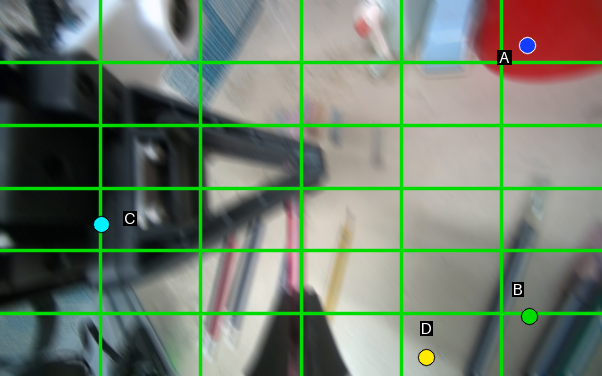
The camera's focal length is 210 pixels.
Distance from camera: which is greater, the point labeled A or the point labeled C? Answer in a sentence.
Of the pair the point labeled A and the point labeled C, the one farther out is the point labeled A.

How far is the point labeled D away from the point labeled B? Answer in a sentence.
The vector from the point labeled D to the point labeled B has a length of 6.9 centimeters.

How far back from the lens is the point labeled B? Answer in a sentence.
Seen from the camera, the point labeled B lies at a depth of 13.5 centimeters.

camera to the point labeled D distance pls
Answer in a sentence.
The distance from the camera to the point labeled D is 15.1 centimeters.

